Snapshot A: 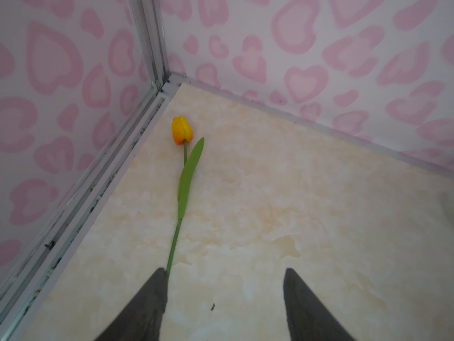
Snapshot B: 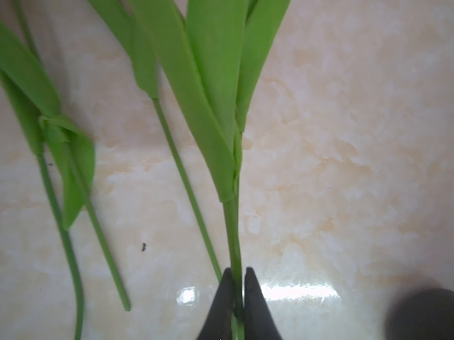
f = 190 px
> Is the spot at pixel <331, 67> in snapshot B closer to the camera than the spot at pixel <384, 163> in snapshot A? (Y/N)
Y
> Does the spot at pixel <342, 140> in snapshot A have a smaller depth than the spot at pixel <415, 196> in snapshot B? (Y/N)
N
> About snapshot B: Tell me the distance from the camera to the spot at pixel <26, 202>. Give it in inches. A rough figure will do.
7 inches
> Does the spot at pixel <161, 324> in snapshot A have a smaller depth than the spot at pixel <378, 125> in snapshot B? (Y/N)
N
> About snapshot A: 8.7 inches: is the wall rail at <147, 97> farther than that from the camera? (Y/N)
Y
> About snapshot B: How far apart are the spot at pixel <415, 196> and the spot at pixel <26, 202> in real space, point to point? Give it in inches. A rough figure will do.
15 inches
